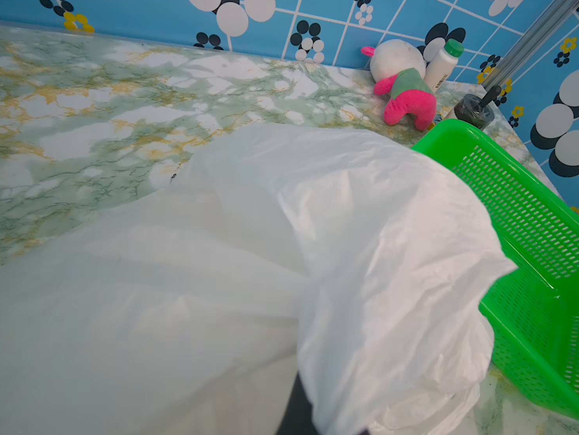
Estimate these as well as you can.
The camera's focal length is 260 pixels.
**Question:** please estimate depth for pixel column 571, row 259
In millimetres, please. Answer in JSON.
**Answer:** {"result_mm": 379}

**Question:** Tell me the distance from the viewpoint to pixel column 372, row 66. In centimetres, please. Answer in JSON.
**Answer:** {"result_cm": 50.5}

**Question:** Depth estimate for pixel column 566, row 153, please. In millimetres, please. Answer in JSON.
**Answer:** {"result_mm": 543}

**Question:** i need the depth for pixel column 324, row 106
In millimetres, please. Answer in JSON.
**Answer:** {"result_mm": 471}

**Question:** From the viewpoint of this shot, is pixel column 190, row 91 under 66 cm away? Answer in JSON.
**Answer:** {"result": true}

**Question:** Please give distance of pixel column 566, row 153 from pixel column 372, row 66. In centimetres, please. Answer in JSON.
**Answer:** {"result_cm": 51.1}

